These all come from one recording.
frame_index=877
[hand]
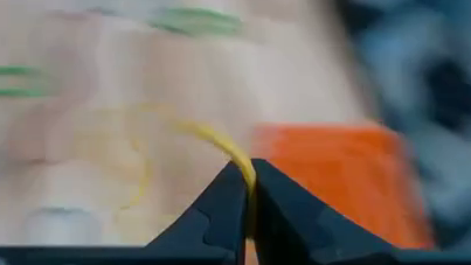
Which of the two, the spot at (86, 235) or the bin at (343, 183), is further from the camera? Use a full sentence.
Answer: Of the spot at (86, 235) and the bin at (343, 183), the one with the larger depth is the bin at (343, 183).
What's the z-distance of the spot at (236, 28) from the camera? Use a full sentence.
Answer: From the lens, the spot at (236, 28) is about 396 mm away.
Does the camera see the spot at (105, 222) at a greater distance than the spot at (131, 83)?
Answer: nope
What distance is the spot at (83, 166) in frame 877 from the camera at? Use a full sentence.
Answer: The spot at (83, 166) in frame 877 appears at a camera distance of 308 mm.
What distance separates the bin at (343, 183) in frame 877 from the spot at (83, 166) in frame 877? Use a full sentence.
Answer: A string stretched from the bin at (343, 183) in frame 877 to the spot at (83, 166) in frame 877 would measure 222 mm.
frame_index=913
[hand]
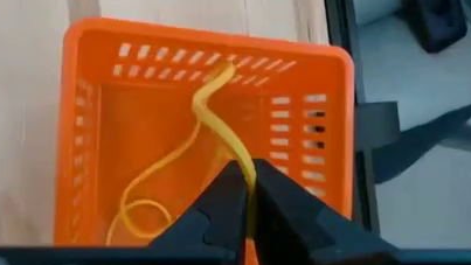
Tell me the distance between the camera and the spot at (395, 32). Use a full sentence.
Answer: The spot at (395, 32) appears at a camera distance of 532 mm.
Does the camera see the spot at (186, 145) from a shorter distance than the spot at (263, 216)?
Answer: nope
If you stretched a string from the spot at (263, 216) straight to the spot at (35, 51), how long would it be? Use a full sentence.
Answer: Between the spot at (263, 216) and the spot at (35, 51), the distance is 134 mm.
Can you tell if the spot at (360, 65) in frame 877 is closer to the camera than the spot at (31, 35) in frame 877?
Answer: nope
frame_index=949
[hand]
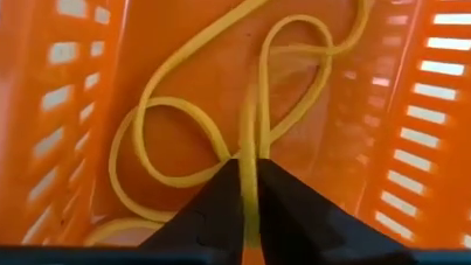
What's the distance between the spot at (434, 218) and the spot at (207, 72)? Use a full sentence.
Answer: The distance from the spot at (434, 218) to the spot at (207, 72) is 77 mm.
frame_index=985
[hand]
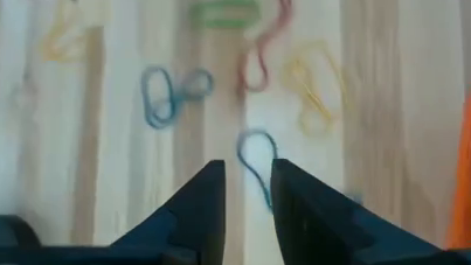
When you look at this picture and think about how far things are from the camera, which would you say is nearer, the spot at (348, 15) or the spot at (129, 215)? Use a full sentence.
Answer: Of the two, the spot at (348, 15) and the spot at (129, 215), the one nearest the camera is the spot at (348, 15).
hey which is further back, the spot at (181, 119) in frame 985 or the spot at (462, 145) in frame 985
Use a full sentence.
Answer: Comparing the spot at (181, 119) in frame 985 with the spot at (462, 145) in frame 985, the object at greater depth is the spot at (181, 119) in frame 985.
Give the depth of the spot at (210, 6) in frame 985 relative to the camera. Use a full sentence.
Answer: Looking through the camera, the spot at (210, 6) in frame 985 is about 381 mm away.
